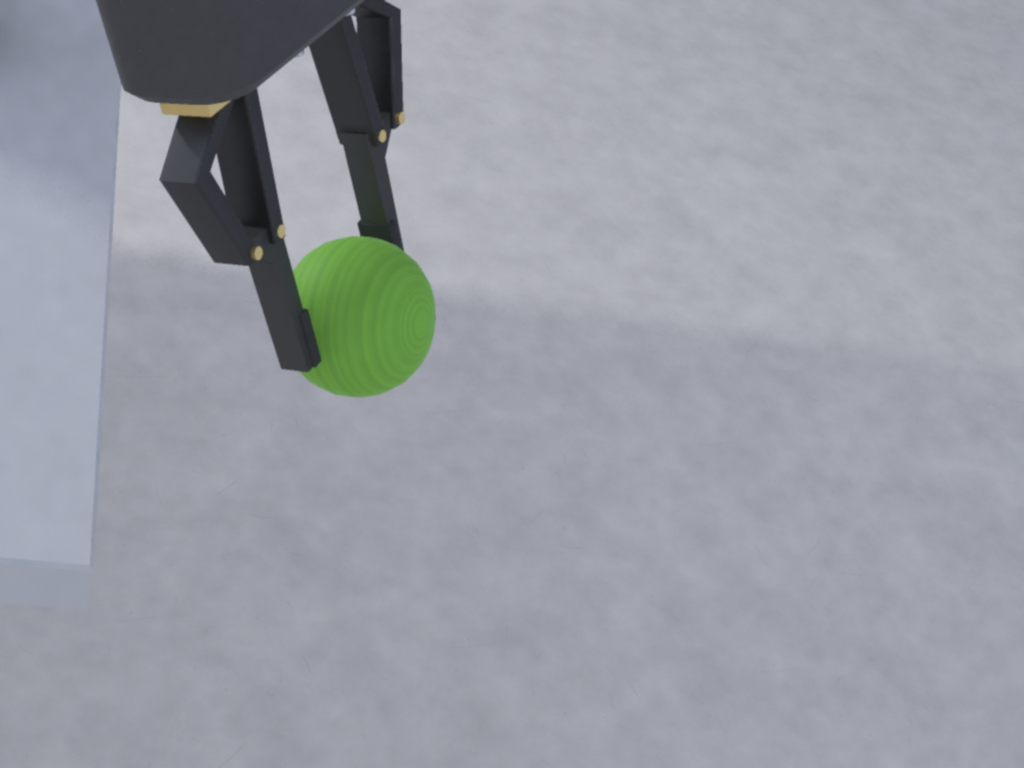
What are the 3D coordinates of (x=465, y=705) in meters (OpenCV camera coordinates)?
(-0.042, 0.289, 1.637)

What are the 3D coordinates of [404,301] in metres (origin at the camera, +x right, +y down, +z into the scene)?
(-0.039, -0.030, 0.659)

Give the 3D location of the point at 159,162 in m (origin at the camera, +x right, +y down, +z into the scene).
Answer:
(-0.403, -0.253, 2.084)

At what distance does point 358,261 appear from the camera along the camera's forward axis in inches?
25.89

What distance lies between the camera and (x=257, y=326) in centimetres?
192.8

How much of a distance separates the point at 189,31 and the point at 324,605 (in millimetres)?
1165

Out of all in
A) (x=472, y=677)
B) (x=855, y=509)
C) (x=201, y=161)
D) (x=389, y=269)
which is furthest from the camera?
(x=855, y=509)

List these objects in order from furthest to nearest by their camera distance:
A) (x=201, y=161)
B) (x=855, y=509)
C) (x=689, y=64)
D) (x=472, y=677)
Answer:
(x=689, y=64), (x=855, y=509), (x=472, y=677), (x=201, y=161)

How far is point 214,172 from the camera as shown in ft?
6.887

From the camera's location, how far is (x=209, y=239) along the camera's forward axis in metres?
0.606

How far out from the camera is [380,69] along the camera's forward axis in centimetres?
68.0

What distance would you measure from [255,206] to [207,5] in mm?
85

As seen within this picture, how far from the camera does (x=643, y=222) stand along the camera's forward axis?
226.6 centimetres

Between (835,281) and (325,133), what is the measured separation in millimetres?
661

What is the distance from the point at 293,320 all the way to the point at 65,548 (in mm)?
212

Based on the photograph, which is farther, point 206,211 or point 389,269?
point 389,269

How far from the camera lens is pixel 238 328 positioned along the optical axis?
1917 mm

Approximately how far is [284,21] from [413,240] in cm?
153.1

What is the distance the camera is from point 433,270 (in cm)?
208.0

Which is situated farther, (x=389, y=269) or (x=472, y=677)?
(x=472, y=677)

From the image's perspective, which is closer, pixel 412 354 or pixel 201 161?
pixel 201 161

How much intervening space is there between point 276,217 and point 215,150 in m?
0.041

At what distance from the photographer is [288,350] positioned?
65.0 cm
